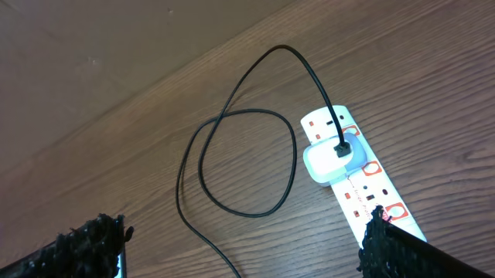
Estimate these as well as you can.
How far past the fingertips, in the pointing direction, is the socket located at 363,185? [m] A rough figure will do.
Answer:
About 0.18 m.
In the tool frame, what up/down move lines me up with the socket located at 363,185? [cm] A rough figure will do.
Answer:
In the gripper's frame, the vertical correction needed to align with the socket located at 363,185 is 10 cm down.
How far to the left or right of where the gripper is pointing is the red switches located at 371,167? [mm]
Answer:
Roughly 152 mm right for the red switches located at 371,167.
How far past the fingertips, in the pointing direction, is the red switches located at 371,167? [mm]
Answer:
I'd say 191 mm.
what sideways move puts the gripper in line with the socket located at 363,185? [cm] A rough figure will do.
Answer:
Something like 14 cm right.
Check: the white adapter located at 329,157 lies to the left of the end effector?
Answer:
no
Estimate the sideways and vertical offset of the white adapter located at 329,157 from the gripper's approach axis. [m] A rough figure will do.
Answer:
The sideways and vertical offset from the gripper's axis to the white adapter located at 329,157 is 0.10 m right and 0.07 m down.
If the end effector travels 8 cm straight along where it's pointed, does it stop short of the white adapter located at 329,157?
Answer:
yes
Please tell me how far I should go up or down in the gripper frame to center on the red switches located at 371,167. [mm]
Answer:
The up/down move of the end effector in its own frame that lines it up with the red switches located at 371,167 is 87 mm down.
